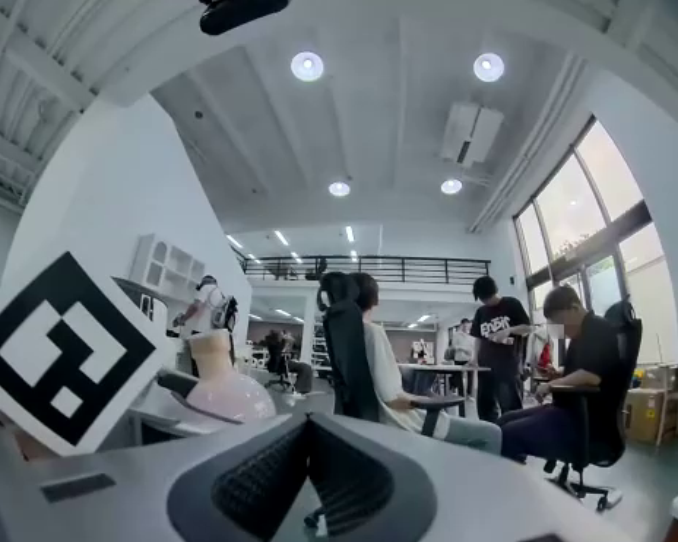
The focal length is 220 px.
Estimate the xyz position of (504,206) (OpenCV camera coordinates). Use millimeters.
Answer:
(4583, -1868, 5483)

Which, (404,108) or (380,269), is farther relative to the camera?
(380,269)

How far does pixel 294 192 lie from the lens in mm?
7194

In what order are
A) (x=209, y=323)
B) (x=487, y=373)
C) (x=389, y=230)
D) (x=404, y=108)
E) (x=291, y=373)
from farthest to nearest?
(x=389, y=230)
(x=404, y=108)
(x=291, y=373)
(x=209, y=323)
(x=487, y=373)

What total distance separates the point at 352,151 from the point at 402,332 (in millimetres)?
5541

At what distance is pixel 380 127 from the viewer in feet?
16.68

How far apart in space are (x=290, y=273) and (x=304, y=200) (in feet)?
8.02

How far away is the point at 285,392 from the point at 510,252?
647.2 cm

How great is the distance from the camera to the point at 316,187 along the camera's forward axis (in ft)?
23.36

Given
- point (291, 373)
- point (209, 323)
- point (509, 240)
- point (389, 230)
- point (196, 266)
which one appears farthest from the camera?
point (389, 230)

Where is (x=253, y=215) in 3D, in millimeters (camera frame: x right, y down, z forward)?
(-2864, -1957, 7157)

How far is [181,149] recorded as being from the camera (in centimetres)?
259.3

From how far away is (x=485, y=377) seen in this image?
157.0 centimetres

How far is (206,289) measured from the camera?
2373 mm

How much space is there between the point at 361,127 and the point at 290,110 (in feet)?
5.74

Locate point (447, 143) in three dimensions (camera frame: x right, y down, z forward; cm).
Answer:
(250.5, -292.1, 463.1)

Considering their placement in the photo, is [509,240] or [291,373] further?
[509,240]

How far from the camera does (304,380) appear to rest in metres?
3.69

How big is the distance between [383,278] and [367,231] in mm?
1906

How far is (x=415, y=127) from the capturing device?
4.94 meters

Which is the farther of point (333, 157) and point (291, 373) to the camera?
point (333, 157)

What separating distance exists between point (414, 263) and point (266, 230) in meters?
4.87

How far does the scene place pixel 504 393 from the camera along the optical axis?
4.445ft
